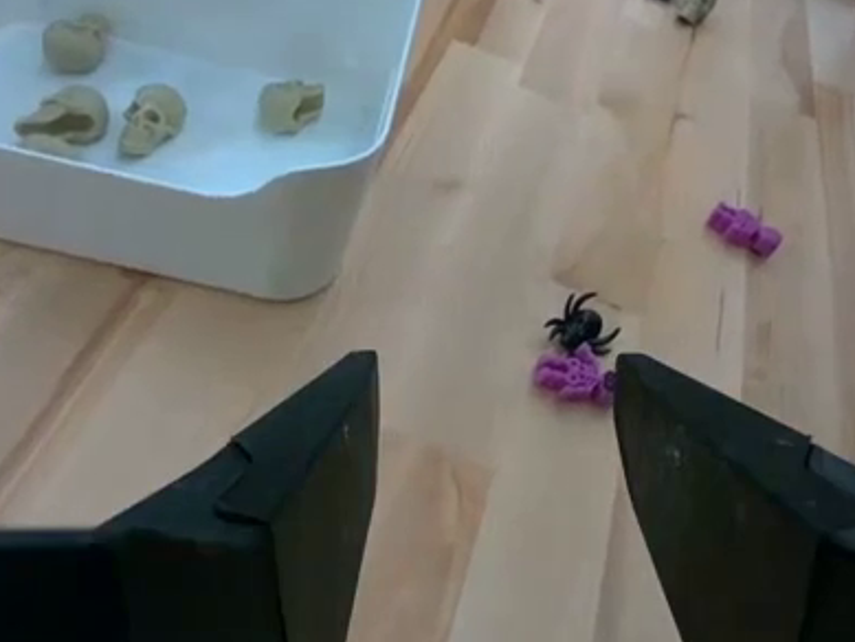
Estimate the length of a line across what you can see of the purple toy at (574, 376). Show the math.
True span ≈ 2.2 cm
Edge pixels: (571, 402), (579, 347)
Span in the image = √((579 - 571)² + (402 - 347)²) = 56 px
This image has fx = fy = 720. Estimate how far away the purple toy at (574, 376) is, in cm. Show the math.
Distance = focal length × true span / span in the image = 720 × 2.2 / 56 = 28.3 cm
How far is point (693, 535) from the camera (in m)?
0.081
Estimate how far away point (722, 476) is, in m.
0.074
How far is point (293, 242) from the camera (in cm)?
23.8
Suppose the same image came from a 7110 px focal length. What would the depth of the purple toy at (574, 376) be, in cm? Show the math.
Distance = focal length × true span / span in the image = 7110 × 2.2 / 56 = 279.3 cm
